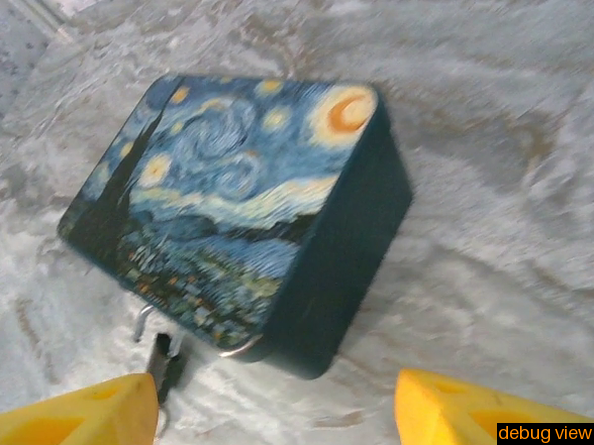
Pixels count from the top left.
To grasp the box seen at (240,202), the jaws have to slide left.
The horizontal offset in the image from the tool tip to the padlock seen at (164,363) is 7 cm left.
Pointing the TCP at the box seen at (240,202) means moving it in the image up.
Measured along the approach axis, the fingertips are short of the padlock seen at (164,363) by 12 cm.
